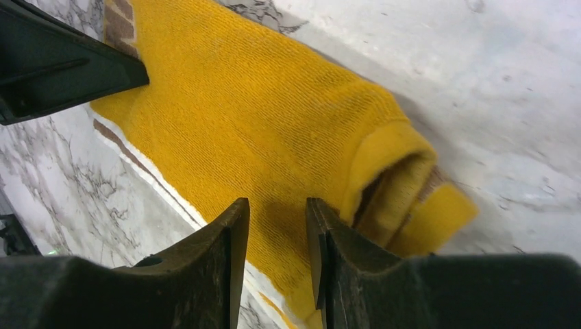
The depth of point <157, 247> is 0.246 m.
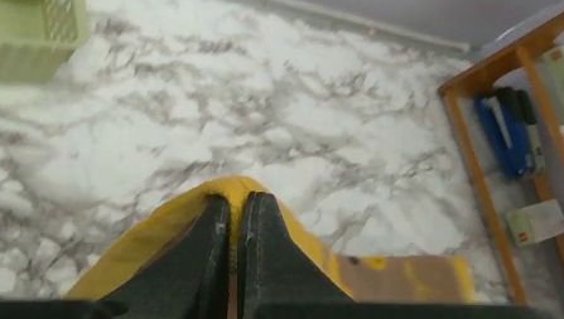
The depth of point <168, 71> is 0.612 m.
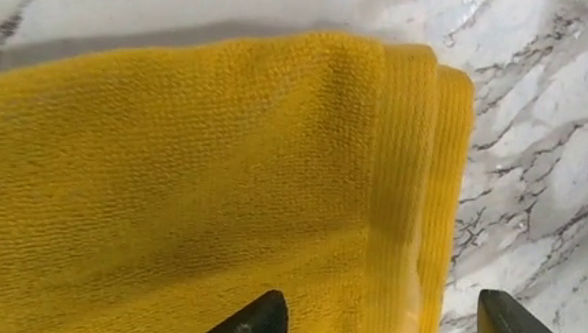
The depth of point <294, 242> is 0.174 m.
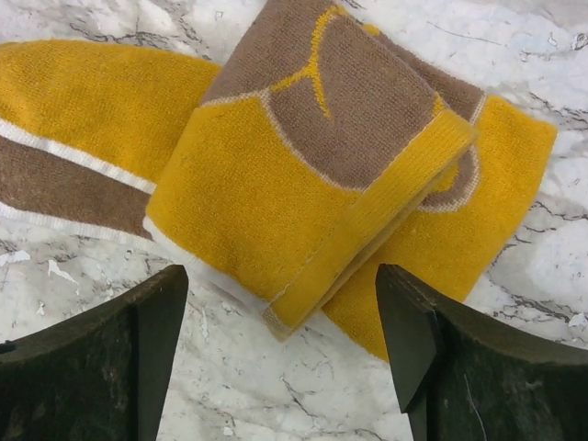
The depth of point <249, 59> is 0.161 m.
